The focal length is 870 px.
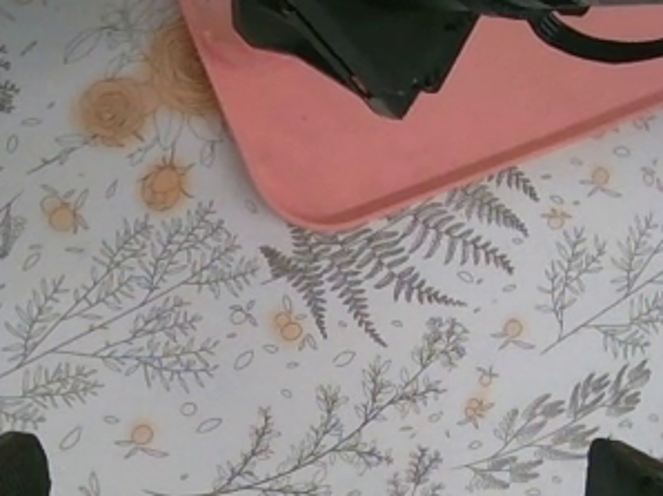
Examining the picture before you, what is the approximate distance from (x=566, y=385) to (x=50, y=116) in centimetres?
26.5

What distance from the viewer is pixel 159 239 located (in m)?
0.378

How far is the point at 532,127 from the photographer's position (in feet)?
1.400

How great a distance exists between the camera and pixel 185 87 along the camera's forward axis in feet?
1.287

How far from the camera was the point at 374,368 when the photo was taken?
0.393m

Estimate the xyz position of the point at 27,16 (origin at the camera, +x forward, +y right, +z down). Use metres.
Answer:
(0.380, -0.130, -0.098)

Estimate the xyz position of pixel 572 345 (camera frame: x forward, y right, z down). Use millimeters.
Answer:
(418, 115, 47)

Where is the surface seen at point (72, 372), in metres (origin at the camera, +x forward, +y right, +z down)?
(0.361, -0.109, 0.053)

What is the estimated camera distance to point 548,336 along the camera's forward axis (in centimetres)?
41.6

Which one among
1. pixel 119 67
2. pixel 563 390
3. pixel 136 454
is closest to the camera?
pixel 136 454

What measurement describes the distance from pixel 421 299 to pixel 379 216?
4.5 centimetres

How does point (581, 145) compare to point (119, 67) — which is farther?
point (581, 145)

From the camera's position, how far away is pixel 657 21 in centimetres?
45.2

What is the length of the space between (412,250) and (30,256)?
0.169m

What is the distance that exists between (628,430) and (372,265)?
0.150 m

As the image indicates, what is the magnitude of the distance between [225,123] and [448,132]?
0.340 ft

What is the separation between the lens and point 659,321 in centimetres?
43.1

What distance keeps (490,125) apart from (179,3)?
0.502 feet

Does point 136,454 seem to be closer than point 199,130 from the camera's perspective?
Yes

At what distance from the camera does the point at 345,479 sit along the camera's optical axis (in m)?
0.382

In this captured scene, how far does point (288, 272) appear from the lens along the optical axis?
1.280 ft

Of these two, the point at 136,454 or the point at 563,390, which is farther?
the point at 563,390

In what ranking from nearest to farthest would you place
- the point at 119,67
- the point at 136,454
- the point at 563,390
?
1. the point at 136,454
2. the point at 119,67
3. the point at 563,390
